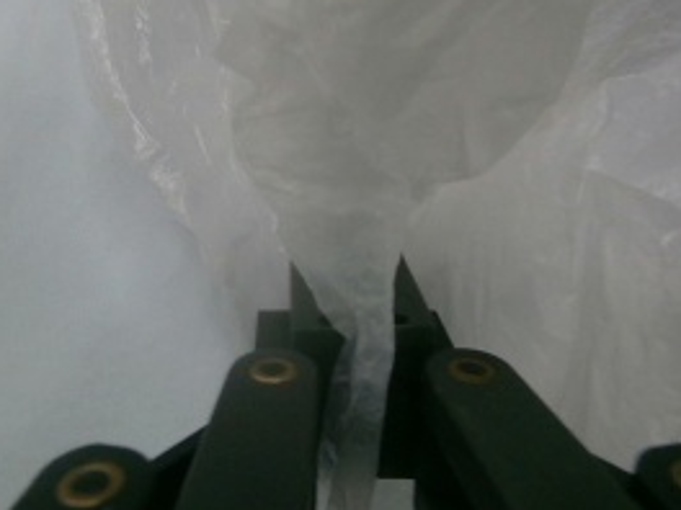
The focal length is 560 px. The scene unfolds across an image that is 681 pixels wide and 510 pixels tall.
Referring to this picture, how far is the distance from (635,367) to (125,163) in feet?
0.389

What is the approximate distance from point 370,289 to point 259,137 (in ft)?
0.166

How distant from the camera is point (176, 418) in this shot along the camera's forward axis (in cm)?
10.6

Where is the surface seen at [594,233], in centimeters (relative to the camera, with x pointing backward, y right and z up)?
(-13.5, 5.8, 0.5)

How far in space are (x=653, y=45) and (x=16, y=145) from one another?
0.174 metres

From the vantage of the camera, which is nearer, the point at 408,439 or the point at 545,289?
the point at 408,439

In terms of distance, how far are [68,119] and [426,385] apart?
0.342 ft

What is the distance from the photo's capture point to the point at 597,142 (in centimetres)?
14.5

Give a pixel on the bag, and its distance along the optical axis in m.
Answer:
(357,310), 0.085 m

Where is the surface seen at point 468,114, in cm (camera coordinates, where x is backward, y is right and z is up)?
(-13.9, 3.1, 3.4)

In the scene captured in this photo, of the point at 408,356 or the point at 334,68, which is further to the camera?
the point at 334,68

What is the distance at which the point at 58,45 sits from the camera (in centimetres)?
13.3

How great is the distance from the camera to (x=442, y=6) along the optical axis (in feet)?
0.492

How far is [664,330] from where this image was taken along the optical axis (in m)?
0.131

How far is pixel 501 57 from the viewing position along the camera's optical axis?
0.150 meters

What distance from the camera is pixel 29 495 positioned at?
0.052m

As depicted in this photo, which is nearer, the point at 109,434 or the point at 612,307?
the point at 109,434

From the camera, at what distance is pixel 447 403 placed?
0.068 m
